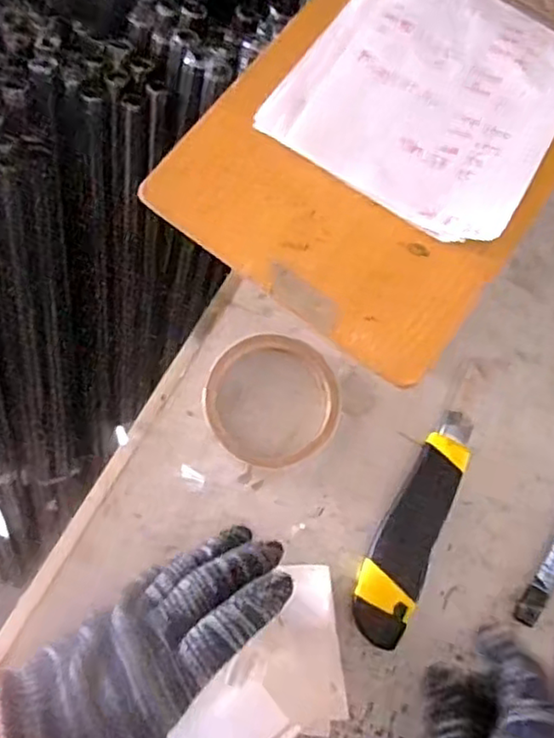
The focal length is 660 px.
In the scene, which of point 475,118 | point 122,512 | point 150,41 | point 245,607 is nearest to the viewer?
point 245,607

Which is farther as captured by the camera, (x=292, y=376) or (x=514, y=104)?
(x=292, y=376)

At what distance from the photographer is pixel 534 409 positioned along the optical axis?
1.559 feet

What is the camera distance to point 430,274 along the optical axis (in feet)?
1.22

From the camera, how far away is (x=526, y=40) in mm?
408

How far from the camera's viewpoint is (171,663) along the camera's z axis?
1.105ft

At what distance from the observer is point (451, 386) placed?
18.56 inches

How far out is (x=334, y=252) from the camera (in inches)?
14.67

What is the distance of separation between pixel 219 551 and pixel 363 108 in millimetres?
273

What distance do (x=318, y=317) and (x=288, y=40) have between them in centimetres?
17.7

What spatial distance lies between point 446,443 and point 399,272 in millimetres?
141

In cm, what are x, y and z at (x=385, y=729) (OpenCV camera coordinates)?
(6.7, 22.2, 41.7)

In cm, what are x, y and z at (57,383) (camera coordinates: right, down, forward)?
(-27.1, 1.7, 81.2)

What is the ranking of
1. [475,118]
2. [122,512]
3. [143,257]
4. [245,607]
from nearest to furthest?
1. [245,607]
2. [475,118]
3. [122,512]
4. [143,257]

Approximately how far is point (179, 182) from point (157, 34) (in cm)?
32.7

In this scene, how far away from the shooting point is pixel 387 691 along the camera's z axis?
1.383ft

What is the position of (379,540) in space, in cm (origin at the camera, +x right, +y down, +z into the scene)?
(6.8, 11.2, 43.8)

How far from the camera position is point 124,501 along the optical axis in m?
0.44

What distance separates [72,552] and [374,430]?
21.5 cm

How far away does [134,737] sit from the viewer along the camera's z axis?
12.94 inches

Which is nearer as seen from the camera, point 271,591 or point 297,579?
point 271,591

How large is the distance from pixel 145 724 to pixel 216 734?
0.09 metres
